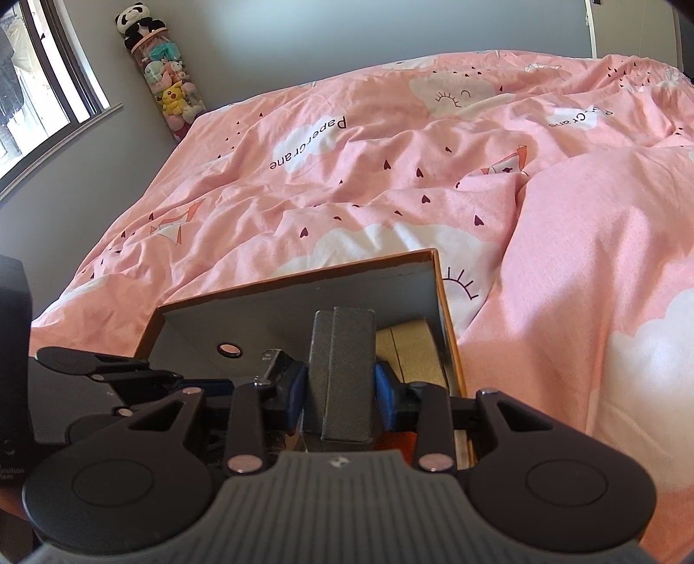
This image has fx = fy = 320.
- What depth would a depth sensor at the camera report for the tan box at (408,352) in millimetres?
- 199mm
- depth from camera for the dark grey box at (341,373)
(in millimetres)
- 133mm
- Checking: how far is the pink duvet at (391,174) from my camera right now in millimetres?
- 419mm
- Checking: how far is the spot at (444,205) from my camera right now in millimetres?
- 330mm
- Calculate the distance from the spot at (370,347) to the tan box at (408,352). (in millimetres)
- 67mm
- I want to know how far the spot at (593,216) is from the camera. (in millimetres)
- 183mm
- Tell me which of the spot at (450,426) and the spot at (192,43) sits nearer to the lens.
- The spot at (450,426)
